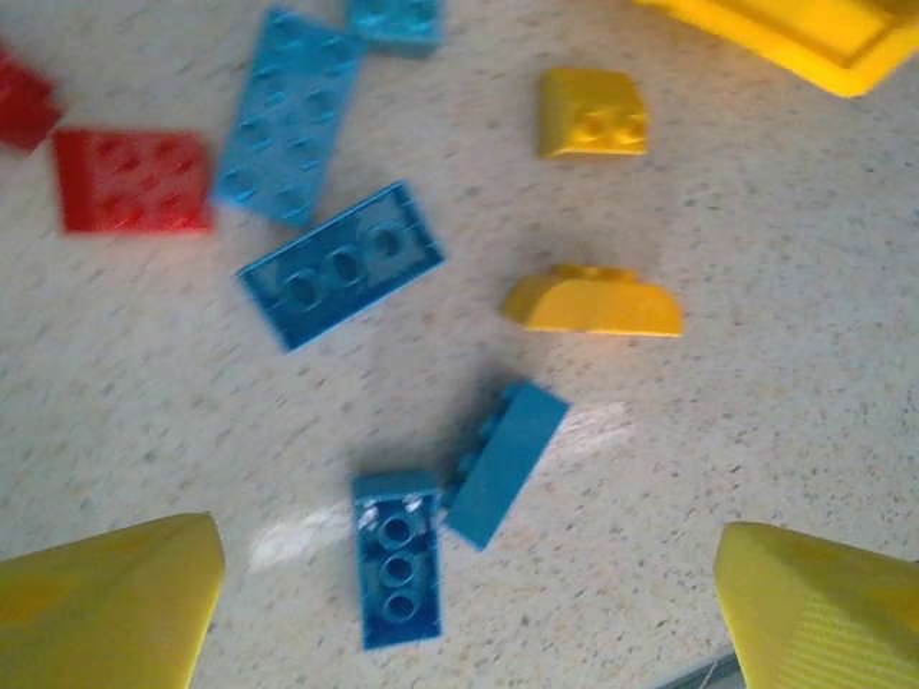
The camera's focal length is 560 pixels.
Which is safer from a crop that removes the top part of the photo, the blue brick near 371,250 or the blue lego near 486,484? the blue lego
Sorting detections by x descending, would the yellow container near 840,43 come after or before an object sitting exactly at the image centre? before
